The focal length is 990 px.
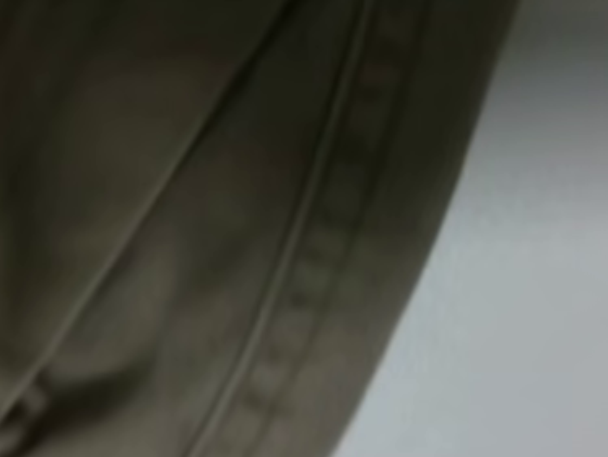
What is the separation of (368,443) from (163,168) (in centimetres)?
5.8

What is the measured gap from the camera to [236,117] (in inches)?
5.81

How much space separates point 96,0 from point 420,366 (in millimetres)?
76

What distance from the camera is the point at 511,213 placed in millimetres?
152

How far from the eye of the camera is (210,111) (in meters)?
0.15

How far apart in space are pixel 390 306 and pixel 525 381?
0.03 meters

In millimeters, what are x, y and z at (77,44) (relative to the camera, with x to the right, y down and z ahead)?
(-33, -27, 144)

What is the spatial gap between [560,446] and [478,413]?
0.049 feet

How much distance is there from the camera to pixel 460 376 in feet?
0.53

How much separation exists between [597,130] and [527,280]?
0.03 meters

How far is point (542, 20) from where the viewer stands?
14.1 cm

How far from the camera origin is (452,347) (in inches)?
6.31

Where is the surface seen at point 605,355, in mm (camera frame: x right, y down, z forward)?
(48, 20, 160)

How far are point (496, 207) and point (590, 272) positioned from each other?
0.73 inches

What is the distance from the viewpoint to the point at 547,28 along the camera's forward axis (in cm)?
14.1

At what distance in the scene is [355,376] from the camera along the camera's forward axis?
0.528ft

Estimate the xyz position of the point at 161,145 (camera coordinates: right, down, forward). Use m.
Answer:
(-0.021, -0.013, 0.148)

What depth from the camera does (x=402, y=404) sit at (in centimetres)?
16.4
